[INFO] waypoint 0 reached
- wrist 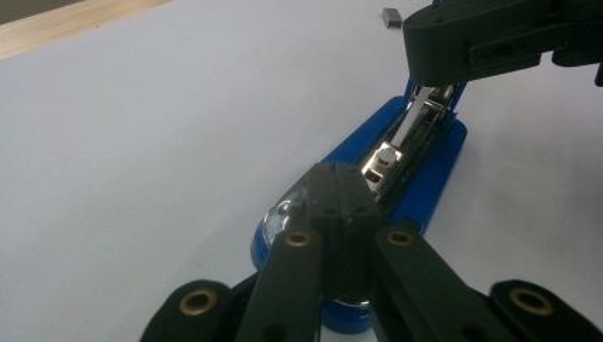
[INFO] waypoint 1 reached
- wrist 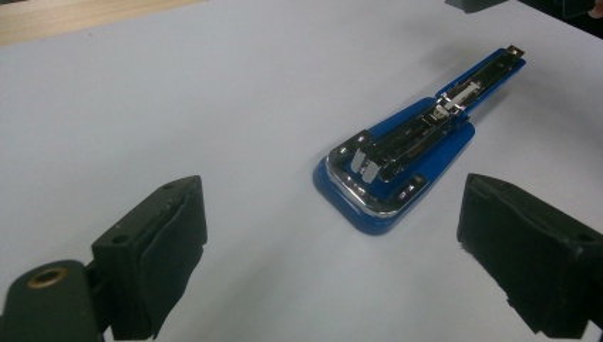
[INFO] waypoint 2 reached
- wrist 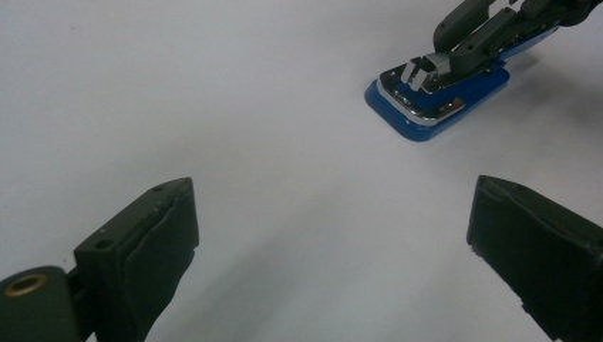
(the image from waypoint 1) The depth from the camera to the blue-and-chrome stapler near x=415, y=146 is 18.3 cm.
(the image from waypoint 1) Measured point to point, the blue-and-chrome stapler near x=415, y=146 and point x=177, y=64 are 18.2 cm apart.
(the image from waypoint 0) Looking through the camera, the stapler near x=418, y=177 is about 13.8 cm away.
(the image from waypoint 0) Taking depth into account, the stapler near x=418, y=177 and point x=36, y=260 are 15.9 cm apart.
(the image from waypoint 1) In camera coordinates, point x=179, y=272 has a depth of 7.8 cm.
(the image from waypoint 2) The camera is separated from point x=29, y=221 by 13.9 cm.
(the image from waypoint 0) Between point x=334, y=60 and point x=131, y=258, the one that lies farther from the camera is point x=334, y=60.
